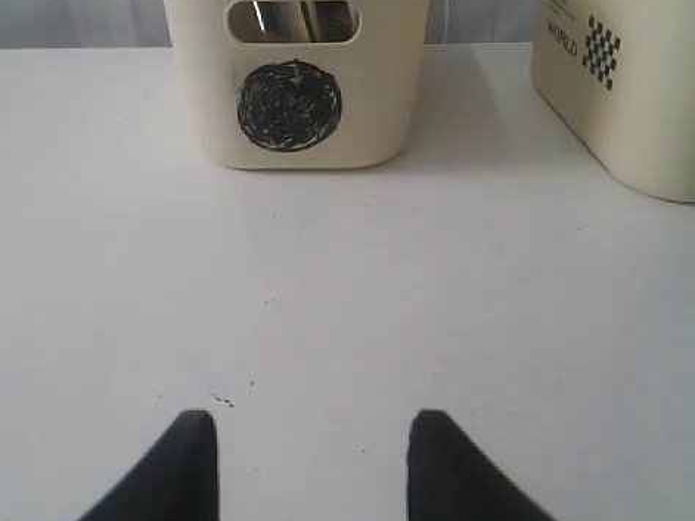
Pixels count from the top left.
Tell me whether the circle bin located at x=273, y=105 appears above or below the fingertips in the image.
In the image, the circle bin located at x=273, y=105 is above the fingertips.

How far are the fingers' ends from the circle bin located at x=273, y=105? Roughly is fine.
It's 37cm.

